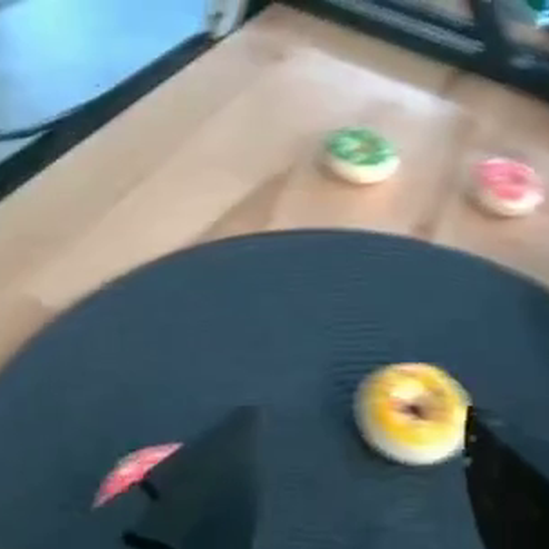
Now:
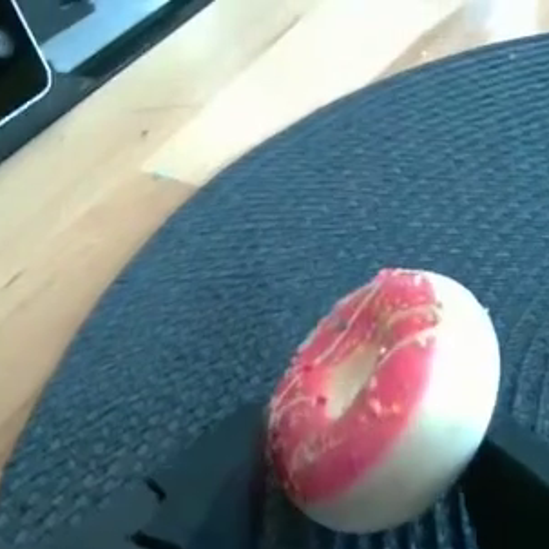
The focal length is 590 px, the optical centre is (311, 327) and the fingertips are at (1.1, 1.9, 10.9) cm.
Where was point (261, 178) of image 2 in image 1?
[96, 315]
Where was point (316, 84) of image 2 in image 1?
[153, 234]
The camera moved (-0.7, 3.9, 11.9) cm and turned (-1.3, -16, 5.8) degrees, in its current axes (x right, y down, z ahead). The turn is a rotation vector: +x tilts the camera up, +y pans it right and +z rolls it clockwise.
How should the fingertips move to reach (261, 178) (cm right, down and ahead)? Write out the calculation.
Same point in image 1: (96, 315)
Lens distortion: small
Corrected for the turn = (96, 315) rotated by (1.3, 16, -5.8) degrees = (268, 315)
Disparity in y = 315 - 178 = 137 px
Pixels from centre = 315 - 327 = -12 px
Depth = (focal length · move down - pixels from centre · move ahead) / disparity = (590 · 3.9 - (-12) · 11.9) / 137 = (2301 - (-142.8)) / 137 = 2443.8 / 137 = 17.8 cm
Right of the camera = (x - centre x) · depth / focal length = (261 - 311) · 17.8 / 590 = -1.5 cm
Down from the camera = (y - centre y) · depth / focal length = (178 - 327) · 17.8 / 590 = -4.5 cm
Offset = (right, down, depth) - fingertips = (-1.5, -4.5, 17.8) - (1.1, 1.9, 10.9) = (-2.6, -6.4, 6.9) cm
Between the fingers? no
